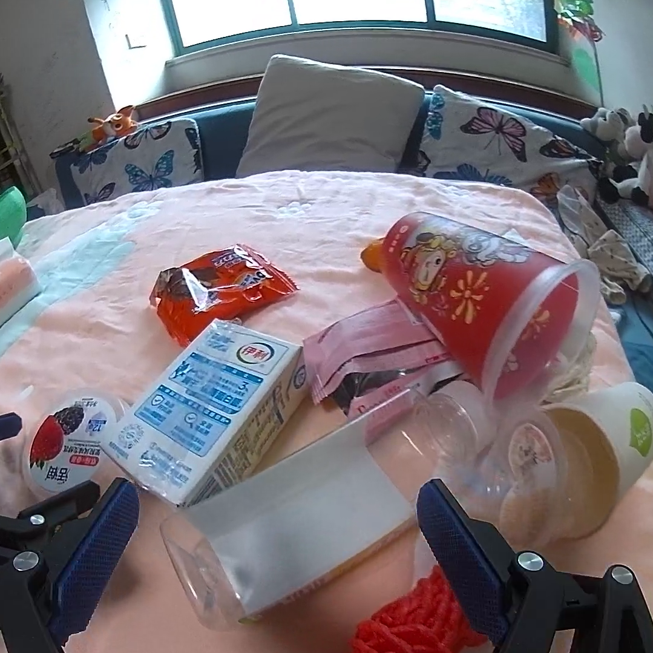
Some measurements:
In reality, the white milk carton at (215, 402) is 7.2 cm wide.
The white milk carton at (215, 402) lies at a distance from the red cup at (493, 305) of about 13.7 cm.
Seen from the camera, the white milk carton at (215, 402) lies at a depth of 18.5 cm.
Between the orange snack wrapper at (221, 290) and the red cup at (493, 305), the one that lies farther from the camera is the orange snack wrapper.
